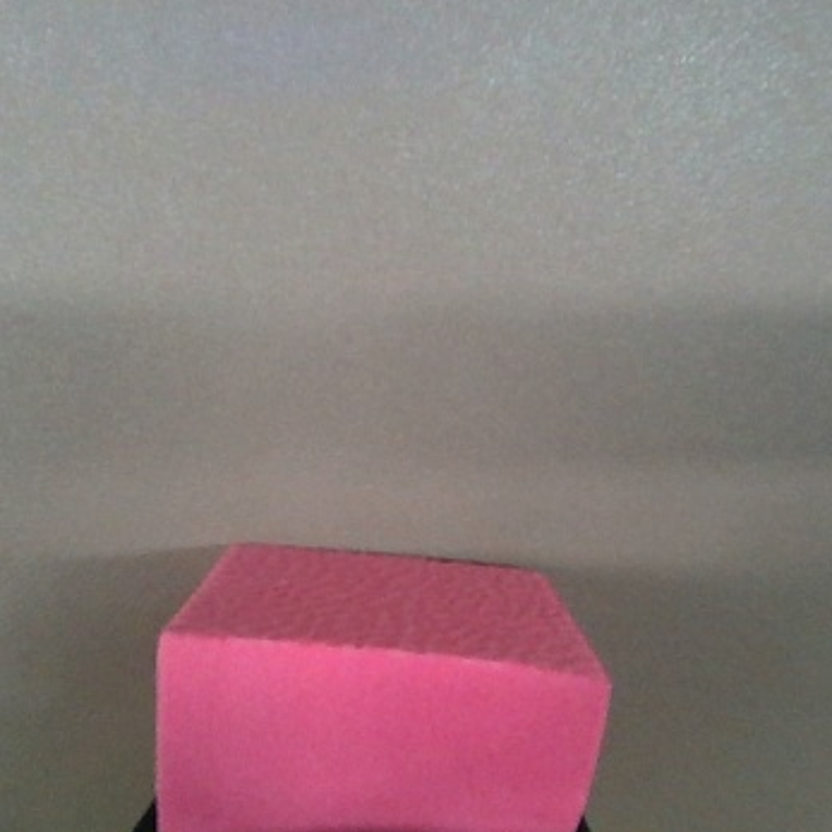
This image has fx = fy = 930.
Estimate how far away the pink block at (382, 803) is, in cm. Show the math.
Real span ~ 5.5 cm
Opposite edges: (159, 799), (583, 807)
Apparent span = sqrt((583 - 159)**2 + (807 - 799)**2) = 424 px
Distance from the camera = focal length * real span / apparent span = 930 * 5.5 / 424 = 12.1 cm
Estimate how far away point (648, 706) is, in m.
0.189
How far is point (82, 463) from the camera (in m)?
0.163
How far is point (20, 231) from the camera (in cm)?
15.1
